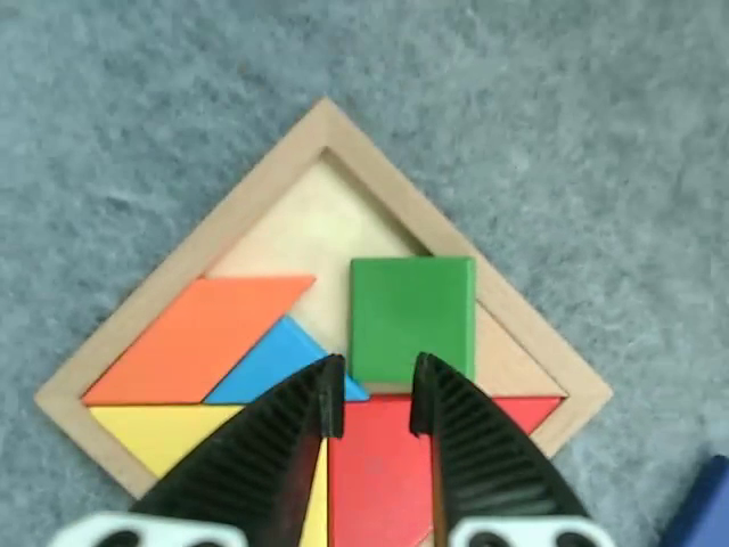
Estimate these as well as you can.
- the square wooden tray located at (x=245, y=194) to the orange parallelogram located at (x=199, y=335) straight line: 4.2 centimeters
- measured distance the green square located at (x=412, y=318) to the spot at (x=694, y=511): 10.6 centimeters
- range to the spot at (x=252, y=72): 15.1 centimeters
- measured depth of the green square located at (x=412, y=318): 14.5 centimeters
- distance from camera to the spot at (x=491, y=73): 15.4 centimeters
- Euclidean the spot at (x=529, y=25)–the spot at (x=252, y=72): 8.3 centimeters
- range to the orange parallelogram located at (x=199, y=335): 14.7 centimeters
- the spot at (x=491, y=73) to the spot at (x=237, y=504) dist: 13.3 centimeters
